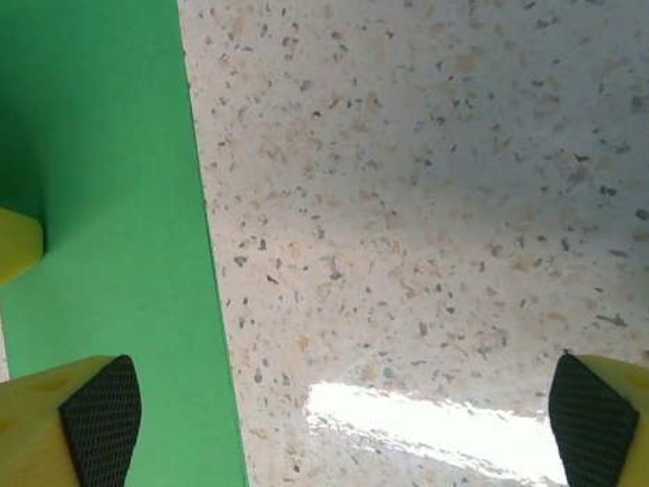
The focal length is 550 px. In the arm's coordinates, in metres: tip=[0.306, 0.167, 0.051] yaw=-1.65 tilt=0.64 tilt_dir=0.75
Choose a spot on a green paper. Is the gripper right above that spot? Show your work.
Green paper: at (88, 148)
Going straight down, the gripper lands at: (432, 317)
Error right in the picture ≈ -0.124 m
Error up in the picture ≈ 0.043 m
Picture right, in the arm's axes = (cos(yaw), sin(yaw)) = (cos(-1.65), sin(-1.65)) = (-0.079, -0.997)
Picture up, in the arm's axes = (-sin(yaw), cos(yaw)) = (0.997, -0.079)
Move = error right · picture right + error up · picture up = -0.124 · (-0.079, -0.997) + 0.043 · (0.997, -0.079) = (0.053, 0.120) m
Target = tip + move = (0.306, 0.167) + (0.053, 0.120) = (0.359, 0.287) m
Distance to move = √(0.053² + 0.120²) = 0.131 m
Lined up (within 0.02 m)? 0.131 ≥ 0.02, so no
